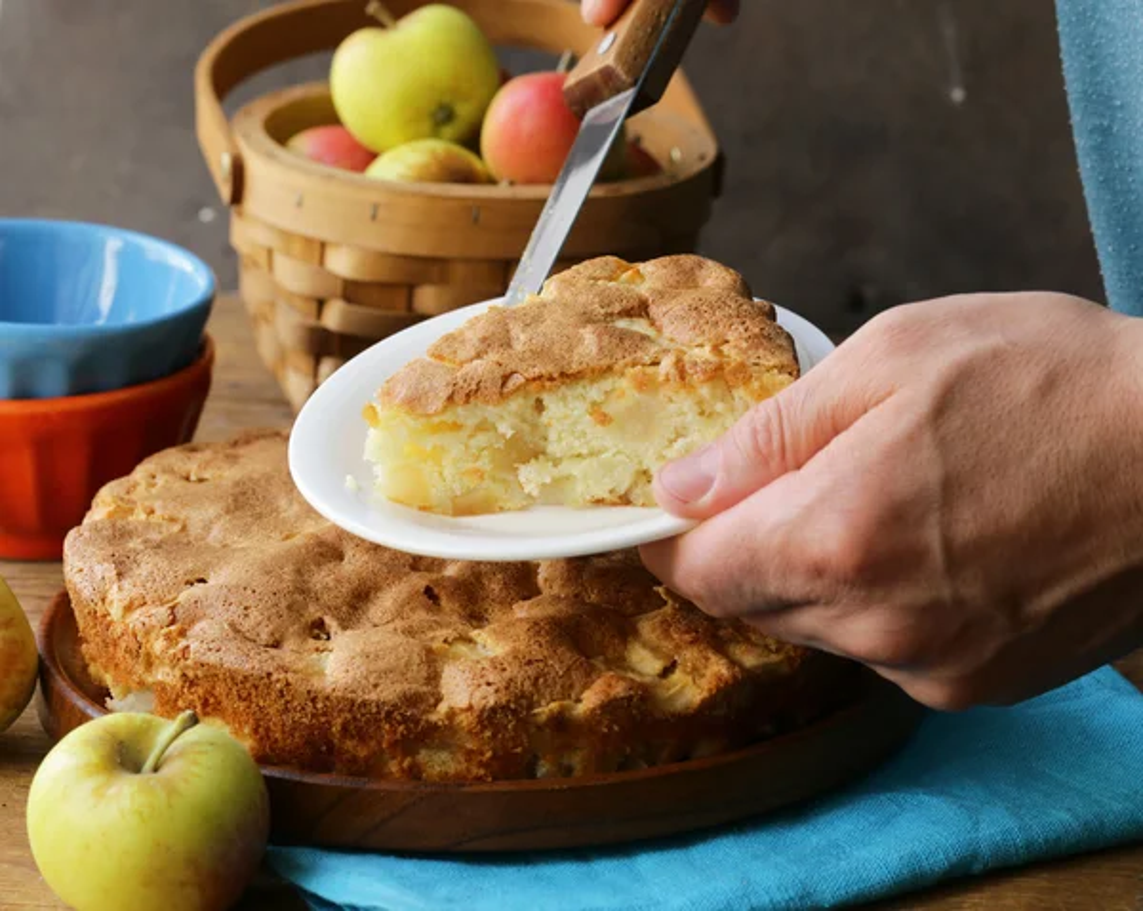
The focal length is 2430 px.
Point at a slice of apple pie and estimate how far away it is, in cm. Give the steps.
Location: (578, 389)
Endpoints: (372, 462), (772, 321)
Size in the image = sqrt((772 - 372)**2 + (462 - 321)**2) = 424 px
Actual size ~ 13.6 cm
Distance = focal length * actual size / size in the image = 2430 * 13.6 / 424 = 77.9 cm
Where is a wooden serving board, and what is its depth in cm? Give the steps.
Location: (534, 799)
Endpoints: (46, 730), (900, 746)
Size in the image = sqrt((900 - 46)**2 + (746 - 730)**2) = 854 px
Actual size ~ 25.4 cm
Distance = focal length * actual size / size in the image = 2430 * 25.4 / 854 = 72.3 cm
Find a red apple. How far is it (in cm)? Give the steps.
Location: (536, 132)
Endpoints: (488, 111), (625, 170)
Size in the image = sqrt((625 - 488)**2 + (170 - 111)**2) = 149 px
Actual size ~ 6.1 cm
Distance = focal length * actual size / size in the image = 2430 * 6.1 / 149 = 99.5 cm
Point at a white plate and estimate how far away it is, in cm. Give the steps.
Location: (458, 536)
Endpoints: (290, 460), (820, 361)
Size in the image = sqrt((820 - 290)**2 + (460 - 361)**2) = 539 px
Actual size ~ 17.0 cm
Distance = focal length * actual size / size in the image = 2430 * 17.0 / 539 = 76.6 cm
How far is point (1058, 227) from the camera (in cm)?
129.9
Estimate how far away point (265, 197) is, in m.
0.99
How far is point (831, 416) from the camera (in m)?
0.69
